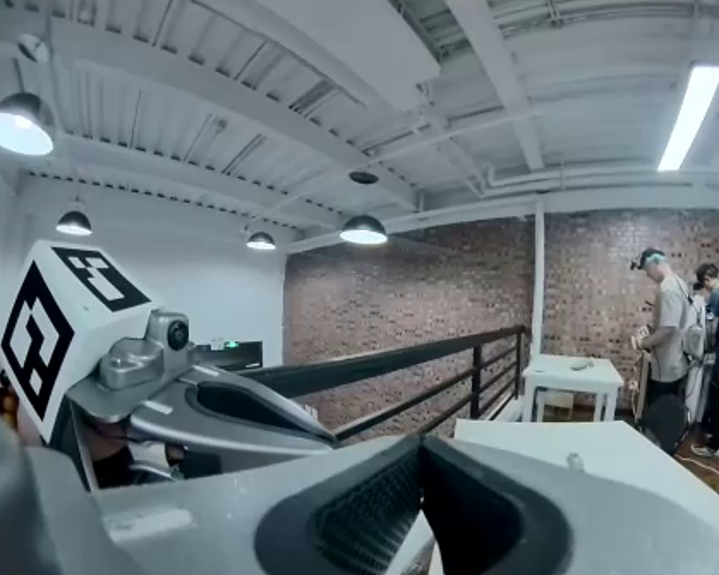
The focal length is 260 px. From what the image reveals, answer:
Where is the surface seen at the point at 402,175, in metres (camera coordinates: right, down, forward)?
(0.538, -1.531, 3.415)

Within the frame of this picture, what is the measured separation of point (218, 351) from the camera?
205.36 inches

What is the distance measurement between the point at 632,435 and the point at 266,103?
10.155 feet

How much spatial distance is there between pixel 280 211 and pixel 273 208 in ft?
1.74

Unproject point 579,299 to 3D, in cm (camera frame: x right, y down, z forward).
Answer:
(236.4, 9.5, 220.0)

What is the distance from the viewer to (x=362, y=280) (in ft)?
14.63

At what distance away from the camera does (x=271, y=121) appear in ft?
7.03

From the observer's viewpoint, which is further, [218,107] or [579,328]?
[579,328]

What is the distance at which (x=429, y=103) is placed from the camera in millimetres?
1937

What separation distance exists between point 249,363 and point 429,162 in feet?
17.38

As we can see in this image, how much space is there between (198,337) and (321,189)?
3.69m

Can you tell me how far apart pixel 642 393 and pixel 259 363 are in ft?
22.03

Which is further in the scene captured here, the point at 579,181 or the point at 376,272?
the point at 376,272

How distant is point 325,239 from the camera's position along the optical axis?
16.932 feet

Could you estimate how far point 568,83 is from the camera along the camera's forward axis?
1.35 metres

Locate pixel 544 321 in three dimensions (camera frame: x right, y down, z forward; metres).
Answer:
(2.076, 0.371, 2.446)

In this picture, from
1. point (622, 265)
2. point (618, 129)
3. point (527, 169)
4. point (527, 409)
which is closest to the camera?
point (527, 409)

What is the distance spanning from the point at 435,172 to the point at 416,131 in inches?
47.45

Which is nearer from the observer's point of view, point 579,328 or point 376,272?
point 579,328

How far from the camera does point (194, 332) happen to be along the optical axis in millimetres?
4918

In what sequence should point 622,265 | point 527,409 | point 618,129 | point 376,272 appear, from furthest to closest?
1. point 376,272
2. point 622,265
3. point 618,129
4. point 527,409

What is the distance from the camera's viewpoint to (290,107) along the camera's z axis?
7.409ft

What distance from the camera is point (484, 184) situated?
2714 millimetres
